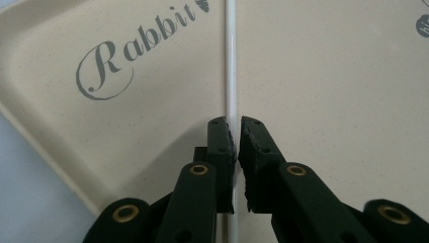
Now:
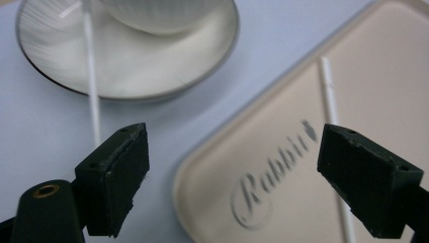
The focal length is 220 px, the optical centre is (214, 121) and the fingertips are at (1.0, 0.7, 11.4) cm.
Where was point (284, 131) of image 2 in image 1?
[170, 0]
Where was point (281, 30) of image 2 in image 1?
out of view
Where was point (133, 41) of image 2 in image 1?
out of view
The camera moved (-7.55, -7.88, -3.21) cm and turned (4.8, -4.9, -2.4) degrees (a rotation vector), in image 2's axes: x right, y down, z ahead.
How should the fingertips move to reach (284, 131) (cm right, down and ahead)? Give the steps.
In image 1: (170, 0)
Lens distortion: small
Without the rotation = (170, 0) rotated by (-4.8, 4.9, 2.4) degrees = (195, 23)
Disparity in y = 23 - 131 = -108 px
Pixels from centre = 23 - 121 = -98 px
Depth = (focal length * move down - pixels from centre * move ahead) / disparity = (220 * (-7.88) - (-98) * (-3.21)) / (-108) = (-1733.6 - 314.58) / (-108) = -2048.18 / (-108) = 19.0 cm
Right of the camera = (x - centre x) * depth / focal length = (284 - 214) * 19.0 / 220 = 6.0 cm
Down from the camera = (y - centre y) * depth / focal length = (131 - 121) * 19.0 / 220 = 0.9 cm
Offset = (right, down, depth) - fingertips = (6.0, 0.9, 19.0) - (1.0, 0.7, 11.4) = (5.0, 0.2, 7.6) cm
Would the fingertips close on that exact spot? no
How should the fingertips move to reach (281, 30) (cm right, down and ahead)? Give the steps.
In image 1: out of view, so can't triangulate
Estimated depth: about 24.6 cm
Right of the camera = (x - centre x) * depth / focal length = (281 - 214) * 24.6 / 220 = 7.5 cm
Down from the camera = (y - centre y) * depth / focal length = (30 - 121) * 24.6 / 220 = -10.2 cm
Offset = (right, down, depth) - fingertips = (7.5, -10.2, 24.6) - (1.0, 0.7, 11.4) = (6.5, -10.9, 13.2) cm
Would the fingertips close on that exact spot? no
